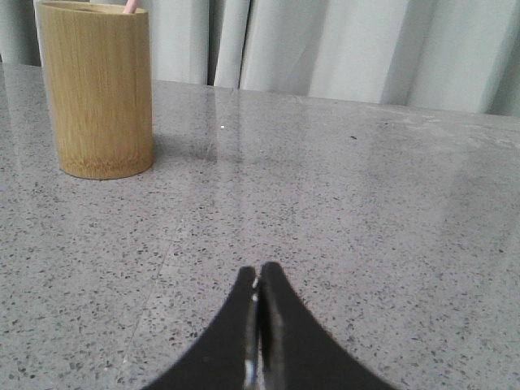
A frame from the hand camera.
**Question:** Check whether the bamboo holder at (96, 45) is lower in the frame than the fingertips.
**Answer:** No.

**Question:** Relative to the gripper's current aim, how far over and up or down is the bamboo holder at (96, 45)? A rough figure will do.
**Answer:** Just 5 inches left and 3 inches up.

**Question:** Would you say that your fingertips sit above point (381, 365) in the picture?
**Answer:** Yes.

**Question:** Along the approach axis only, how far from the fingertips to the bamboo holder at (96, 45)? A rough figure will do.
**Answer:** Around 8 inches to go.

